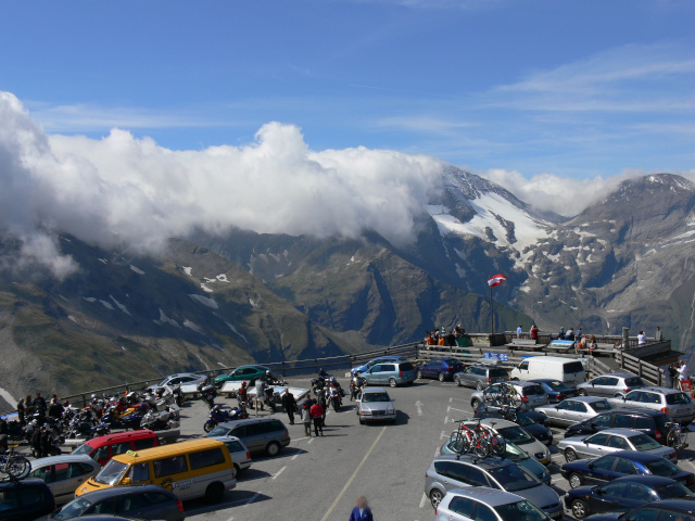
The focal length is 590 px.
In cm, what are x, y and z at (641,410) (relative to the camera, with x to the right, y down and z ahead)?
(1012, 518, 2038)

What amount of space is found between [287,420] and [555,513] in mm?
19036

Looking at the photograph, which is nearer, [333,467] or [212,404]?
[333,467]

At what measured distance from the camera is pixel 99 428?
26.5 metres

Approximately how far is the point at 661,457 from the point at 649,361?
25978mm

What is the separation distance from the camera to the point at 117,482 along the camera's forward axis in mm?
16484

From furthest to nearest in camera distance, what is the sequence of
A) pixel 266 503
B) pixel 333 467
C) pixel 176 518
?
pixel 333 467, pixel 266 503, pixel 176 518

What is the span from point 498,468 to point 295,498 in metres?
6.48

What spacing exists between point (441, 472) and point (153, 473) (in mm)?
8209

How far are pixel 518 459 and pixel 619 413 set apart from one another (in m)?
5.95

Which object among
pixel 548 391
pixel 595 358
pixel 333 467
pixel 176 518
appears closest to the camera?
pixel 176 518

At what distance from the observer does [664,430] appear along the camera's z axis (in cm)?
1941

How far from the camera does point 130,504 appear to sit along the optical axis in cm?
1440

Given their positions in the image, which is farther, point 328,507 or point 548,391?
point 548,391

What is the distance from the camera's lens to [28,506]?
15.1 metres

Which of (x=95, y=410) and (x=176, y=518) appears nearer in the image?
(x=176, y=518)

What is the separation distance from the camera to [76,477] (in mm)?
18891

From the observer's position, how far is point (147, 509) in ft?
47.6

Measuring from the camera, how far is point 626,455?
52.5 ft

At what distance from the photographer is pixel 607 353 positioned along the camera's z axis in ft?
121

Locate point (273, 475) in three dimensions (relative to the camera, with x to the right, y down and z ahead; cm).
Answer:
(-262, 759, 2083)

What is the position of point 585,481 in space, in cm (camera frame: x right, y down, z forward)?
(665, 617, 1650)

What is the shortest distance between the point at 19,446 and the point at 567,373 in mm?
28278
